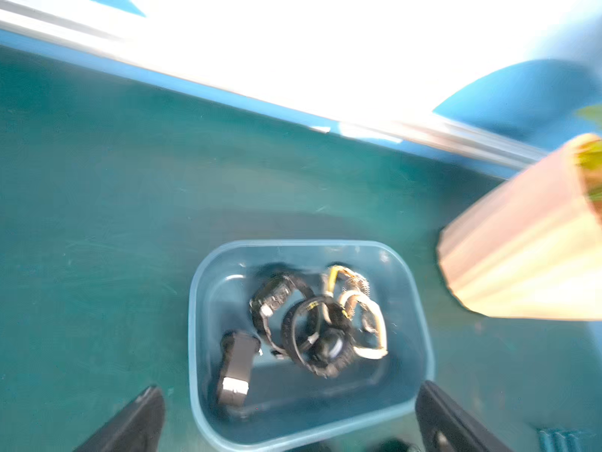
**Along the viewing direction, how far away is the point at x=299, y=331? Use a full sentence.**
The camera sees the point at x=299, y=331 at a depth of 273mm.

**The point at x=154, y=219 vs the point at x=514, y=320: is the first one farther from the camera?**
No

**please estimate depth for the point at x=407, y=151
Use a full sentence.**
The z-distance from the camera to the point at x=407, y=151 is 467mm.

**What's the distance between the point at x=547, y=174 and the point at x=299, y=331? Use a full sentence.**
The actual distance between the point at x=547, y=174 and the point at x=299, y=331 is close to 308mm.

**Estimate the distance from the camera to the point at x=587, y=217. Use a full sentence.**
From where the picture was taken, the point at x=587, y=217 is about 238mm away.

